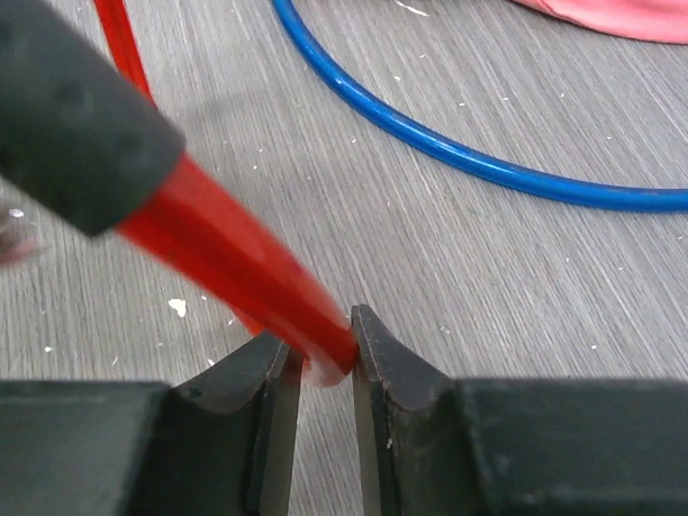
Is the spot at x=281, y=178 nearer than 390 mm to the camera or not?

Yep

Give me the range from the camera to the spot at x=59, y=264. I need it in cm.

Approximately 22 cm.

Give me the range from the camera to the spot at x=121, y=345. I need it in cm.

I'd estimate 21 cm.

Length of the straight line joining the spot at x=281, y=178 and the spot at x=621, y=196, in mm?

They're about 181 mm apart.

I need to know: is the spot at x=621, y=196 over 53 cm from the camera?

Nope

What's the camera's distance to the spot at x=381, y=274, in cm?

I'd say 22 cm.

